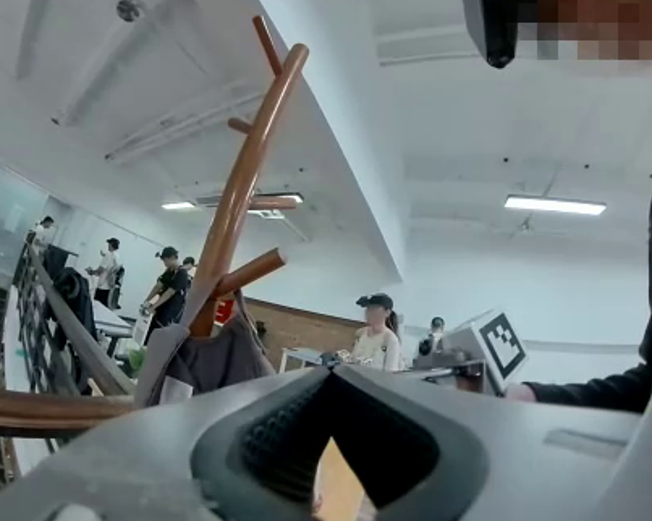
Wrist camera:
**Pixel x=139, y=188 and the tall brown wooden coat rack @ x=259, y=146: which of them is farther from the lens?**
pixel x=139, y=188

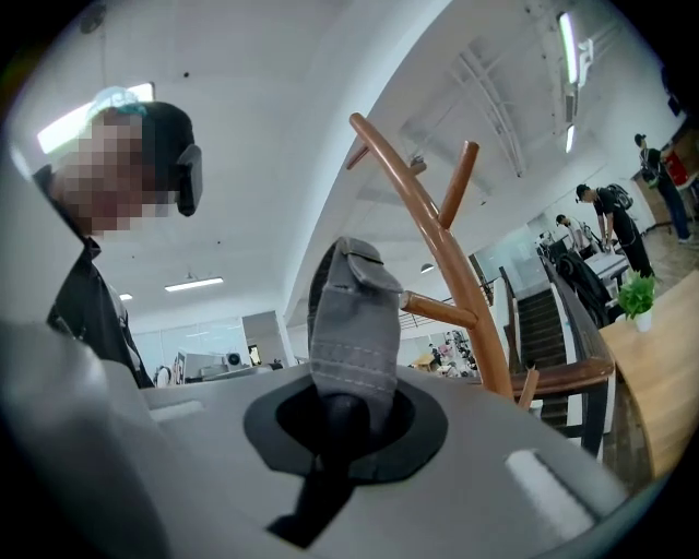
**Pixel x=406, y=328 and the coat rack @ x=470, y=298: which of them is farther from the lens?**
pixel x=406, y=328

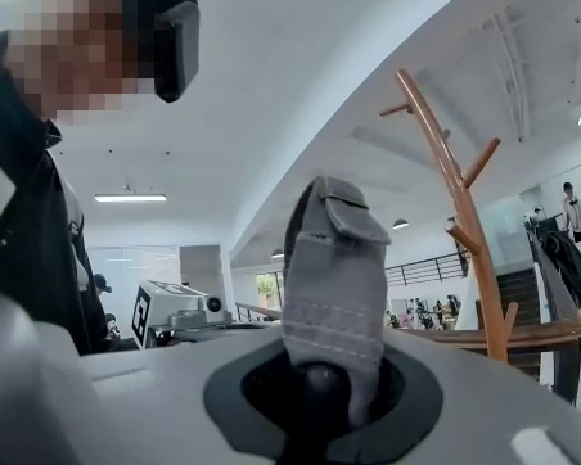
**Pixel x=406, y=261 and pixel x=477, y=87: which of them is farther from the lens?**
pixel x=406, y=261

